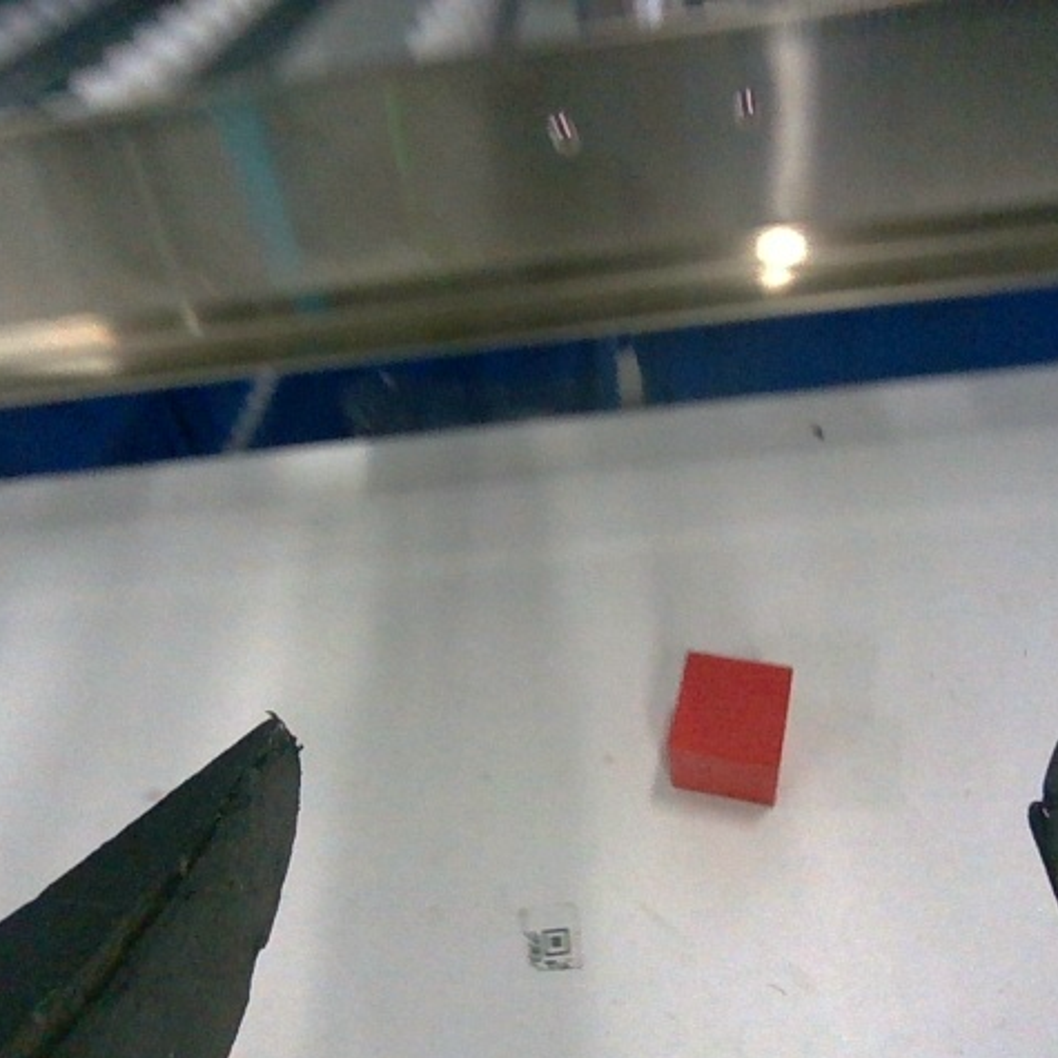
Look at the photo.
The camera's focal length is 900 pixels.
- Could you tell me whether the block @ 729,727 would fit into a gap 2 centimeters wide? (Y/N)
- N
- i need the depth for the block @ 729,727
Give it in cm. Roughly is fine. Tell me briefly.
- 28 centimeters from the camera.
